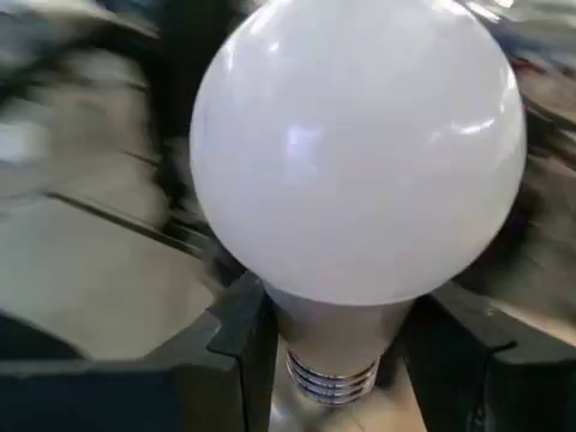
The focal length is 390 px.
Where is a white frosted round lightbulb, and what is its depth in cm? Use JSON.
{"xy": [358, 127], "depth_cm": 5.7}
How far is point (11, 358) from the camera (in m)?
0.52
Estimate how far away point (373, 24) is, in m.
0.06
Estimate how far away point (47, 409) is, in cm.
3.5
